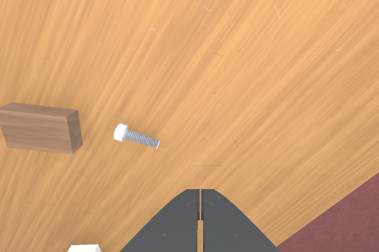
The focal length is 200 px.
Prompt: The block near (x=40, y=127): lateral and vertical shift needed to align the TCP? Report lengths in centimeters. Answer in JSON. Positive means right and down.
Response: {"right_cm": -13.5, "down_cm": -0.5}

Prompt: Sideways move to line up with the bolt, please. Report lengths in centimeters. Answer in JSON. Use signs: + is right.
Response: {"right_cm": -6.1}

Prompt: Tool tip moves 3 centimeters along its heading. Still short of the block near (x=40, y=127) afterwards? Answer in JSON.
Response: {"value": true}

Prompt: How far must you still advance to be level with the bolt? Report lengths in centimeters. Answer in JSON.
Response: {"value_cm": 7.5}

